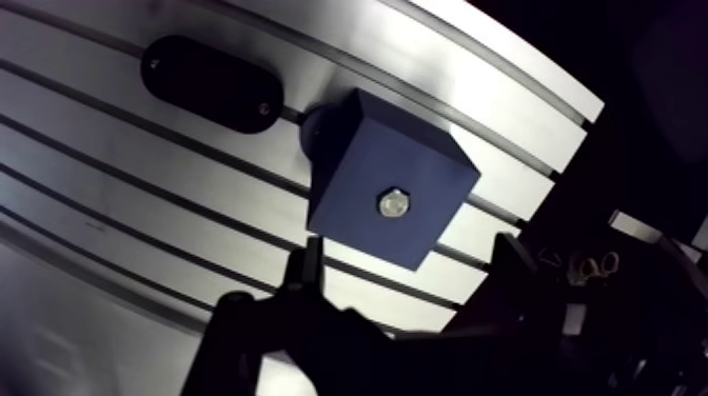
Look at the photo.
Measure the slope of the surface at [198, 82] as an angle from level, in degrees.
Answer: 6
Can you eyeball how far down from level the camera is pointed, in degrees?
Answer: 62
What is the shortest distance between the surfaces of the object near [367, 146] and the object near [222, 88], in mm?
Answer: 28
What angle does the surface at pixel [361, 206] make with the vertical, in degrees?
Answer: 89
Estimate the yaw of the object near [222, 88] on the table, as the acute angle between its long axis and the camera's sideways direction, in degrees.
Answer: 27
